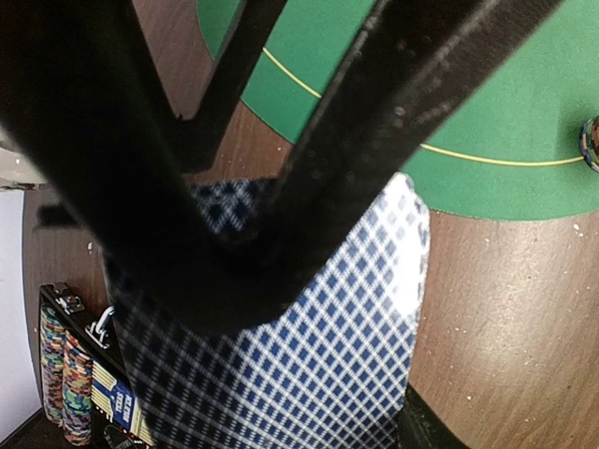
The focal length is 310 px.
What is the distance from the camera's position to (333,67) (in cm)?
19.3

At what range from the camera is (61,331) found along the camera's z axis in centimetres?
24.5

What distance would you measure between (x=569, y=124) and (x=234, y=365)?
9.39 inches

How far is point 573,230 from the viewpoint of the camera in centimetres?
16.2

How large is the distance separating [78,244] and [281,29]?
11.13 inches

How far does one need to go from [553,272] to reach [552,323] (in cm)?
3.7

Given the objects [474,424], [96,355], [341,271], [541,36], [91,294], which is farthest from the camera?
[91,294]

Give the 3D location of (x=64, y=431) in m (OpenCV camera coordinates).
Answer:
(-0.304, 0.246, 0.256)

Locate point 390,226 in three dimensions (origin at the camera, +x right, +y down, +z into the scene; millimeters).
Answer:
(16, -1, 62)

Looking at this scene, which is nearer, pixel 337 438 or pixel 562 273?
pixel 337 438

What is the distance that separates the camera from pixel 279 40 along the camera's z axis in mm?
200

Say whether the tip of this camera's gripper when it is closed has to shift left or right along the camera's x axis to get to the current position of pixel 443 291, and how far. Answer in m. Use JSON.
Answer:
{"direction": "right", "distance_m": 0.086}

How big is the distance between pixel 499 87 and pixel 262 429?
223 mm

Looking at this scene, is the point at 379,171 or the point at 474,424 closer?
the point at 379,171

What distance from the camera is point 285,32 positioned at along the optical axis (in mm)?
198

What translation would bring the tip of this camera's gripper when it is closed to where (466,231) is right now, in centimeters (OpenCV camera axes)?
(9.9, -5.4, 8.9)

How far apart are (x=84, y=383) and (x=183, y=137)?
12.35 inches

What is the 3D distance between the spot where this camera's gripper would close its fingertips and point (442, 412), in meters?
0.161

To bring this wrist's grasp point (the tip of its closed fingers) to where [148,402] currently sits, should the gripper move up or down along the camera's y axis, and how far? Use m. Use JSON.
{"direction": "up", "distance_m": 0.018}

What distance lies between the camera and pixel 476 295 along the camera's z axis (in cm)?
18.3

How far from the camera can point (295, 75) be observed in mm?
199

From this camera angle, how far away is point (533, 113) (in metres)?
0.162

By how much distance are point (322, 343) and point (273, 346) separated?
0.010m

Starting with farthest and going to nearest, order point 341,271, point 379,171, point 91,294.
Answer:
1. point 91,294
2. point 341,271
3. point 379,171

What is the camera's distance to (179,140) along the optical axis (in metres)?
0.083

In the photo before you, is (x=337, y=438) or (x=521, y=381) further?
(x=521, y=381)

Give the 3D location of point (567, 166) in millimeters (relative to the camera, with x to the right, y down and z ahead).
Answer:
(174, -46, 159)
